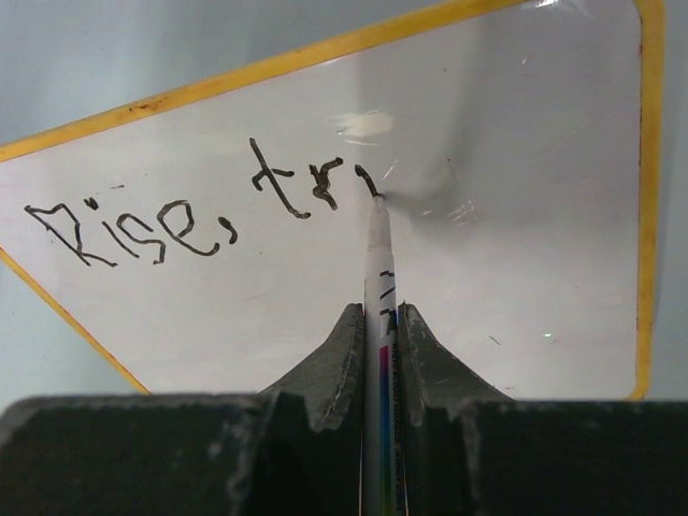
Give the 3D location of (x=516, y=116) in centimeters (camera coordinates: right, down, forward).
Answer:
(5.5, -4.5, 14.2)

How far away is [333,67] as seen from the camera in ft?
0.481

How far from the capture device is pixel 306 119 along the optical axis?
16.1 cm

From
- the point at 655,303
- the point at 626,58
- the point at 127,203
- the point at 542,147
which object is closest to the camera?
the point at 626,58

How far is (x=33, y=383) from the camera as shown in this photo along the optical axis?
43.1 cm

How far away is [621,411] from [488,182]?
0.135 m

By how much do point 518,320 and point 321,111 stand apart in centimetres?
12.0

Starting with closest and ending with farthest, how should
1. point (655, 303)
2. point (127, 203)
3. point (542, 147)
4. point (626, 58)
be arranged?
point (626, 58), point (542, 147), point (127, 203), point (655, 303)

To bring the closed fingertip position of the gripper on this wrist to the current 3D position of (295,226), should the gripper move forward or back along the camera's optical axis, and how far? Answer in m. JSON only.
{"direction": "forward", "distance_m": 0.043}

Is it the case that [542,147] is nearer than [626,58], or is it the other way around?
[626,58]

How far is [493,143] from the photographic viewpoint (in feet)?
0.490

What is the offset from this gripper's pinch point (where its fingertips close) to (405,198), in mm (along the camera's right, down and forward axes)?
(10, -40, 22)

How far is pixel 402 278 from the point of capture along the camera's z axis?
19.7 cm

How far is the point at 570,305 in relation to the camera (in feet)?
0.605

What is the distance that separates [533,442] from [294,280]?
0.604ft

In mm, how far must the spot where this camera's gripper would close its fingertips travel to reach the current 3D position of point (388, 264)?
16

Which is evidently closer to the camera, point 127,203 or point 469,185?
point 469,185

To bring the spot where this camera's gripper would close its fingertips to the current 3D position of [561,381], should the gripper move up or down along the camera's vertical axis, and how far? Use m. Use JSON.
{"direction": "down", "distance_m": 0.042}

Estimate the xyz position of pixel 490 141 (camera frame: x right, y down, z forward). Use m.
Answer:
(0.049, -0.039, 0.149)

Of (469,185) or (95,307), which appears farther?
(95,307)

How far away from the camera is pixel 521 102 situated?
0.455 feet

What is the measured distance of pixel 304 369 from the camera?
93mm

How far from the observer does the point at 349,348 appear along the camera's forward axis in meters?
0.103

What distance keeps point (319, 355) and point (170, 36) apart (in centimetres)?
42.5

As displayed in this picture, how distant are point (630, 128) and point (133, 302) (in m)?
0.236

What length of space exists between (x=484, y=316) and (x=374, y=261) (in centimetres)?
7.6

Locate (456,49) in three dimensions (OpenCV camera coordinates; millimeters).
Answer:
(33, -61, 134)
